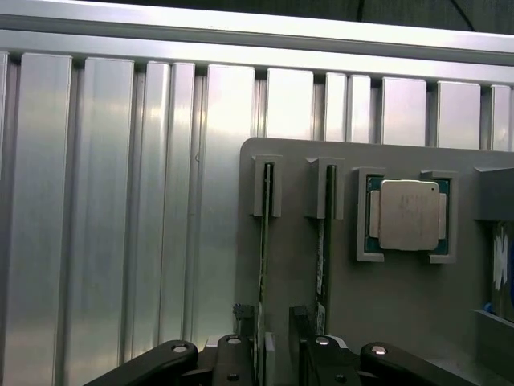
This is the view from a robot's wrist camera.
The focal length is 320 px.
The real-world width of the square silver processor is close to 3.8 centimetres.
